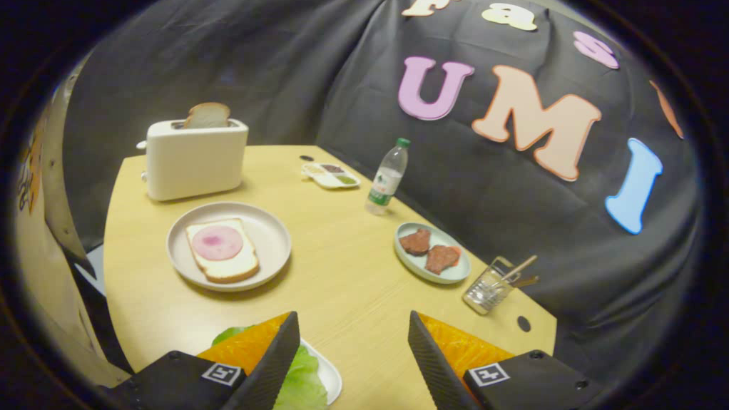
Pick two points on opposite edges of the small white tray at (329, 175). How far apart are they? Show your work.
True size ~ 18.2 cm
Opposite edges: (302, 173), (360, 180)
Apparent size = sqrt((360 - 302)**2 + (180 - 173)**2) = 58 px
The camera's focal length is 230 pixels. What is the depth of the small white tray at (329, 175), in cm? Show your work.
Depth = focal length * true size / apparent size = 230 * 18.2 / 58 = 72.2 cm
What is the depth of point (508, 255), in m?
0.65
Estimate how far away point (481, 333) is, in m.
0.38
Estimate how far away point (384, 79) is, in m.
0.77
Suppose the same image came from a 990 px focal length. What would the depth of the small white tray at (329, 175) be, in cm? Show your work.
Depth = focal length * true size / apparent size = 990 * 18.2 / 58 = 310.7 cm
